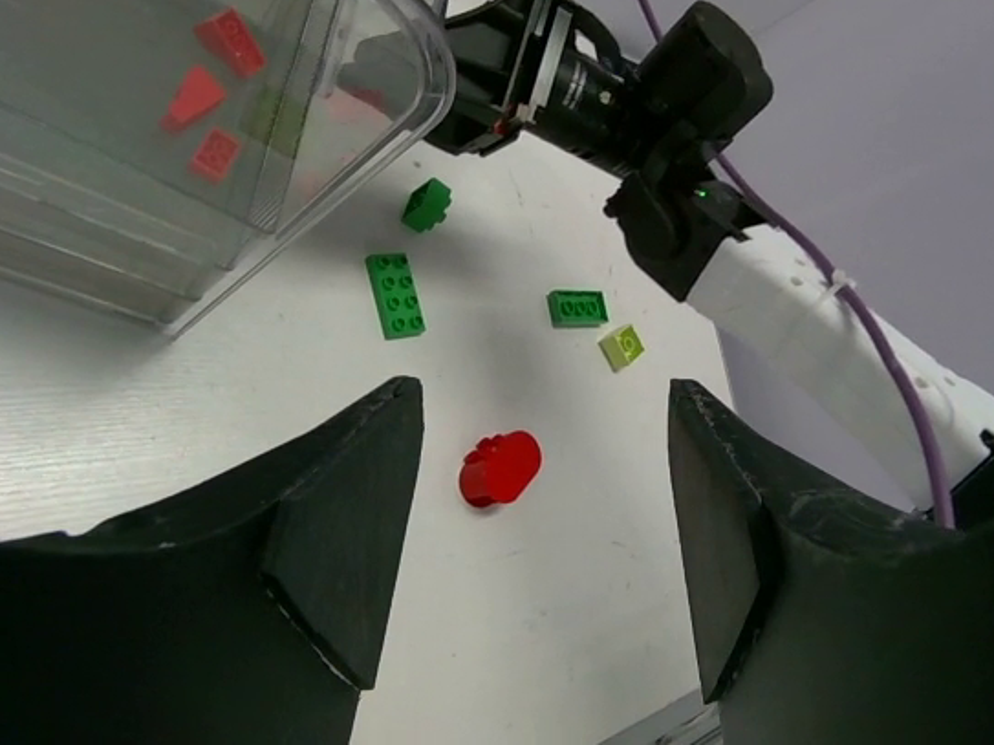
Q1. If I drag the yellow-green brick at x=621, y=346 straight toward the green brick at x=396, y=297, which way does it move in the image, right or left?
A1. left

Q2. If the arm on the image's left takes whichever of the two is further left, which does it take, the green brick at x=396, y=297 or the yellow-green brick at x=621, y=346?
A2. the green brick

